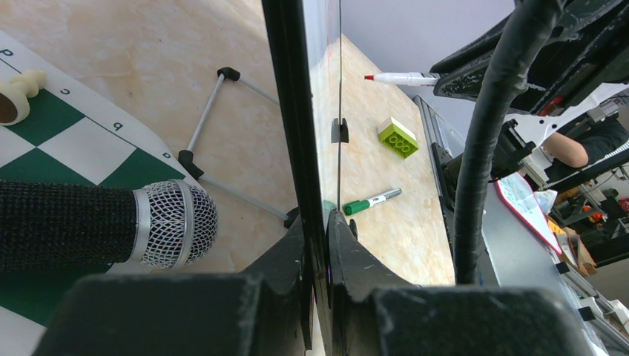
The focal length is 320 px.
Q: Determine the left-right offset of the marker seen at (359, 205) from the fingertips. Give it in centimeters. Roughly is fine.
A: Should be 4 centimeters to the right.
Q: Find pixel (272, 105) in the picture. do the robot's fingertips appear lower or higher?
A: In the picture, the robot's fingertips appear lower than pixel (272, 105).
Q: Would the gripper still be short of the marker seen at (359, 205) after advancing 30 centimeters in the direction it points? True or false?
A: false
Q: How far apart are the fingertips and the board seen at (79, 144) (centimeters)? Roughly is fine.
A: About 16 centimeters from the board seen at (79, 144).
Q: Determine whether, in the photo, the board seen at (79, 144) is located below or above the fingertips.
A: The board seen at (79, 144) appears above the fingertips in the photo.
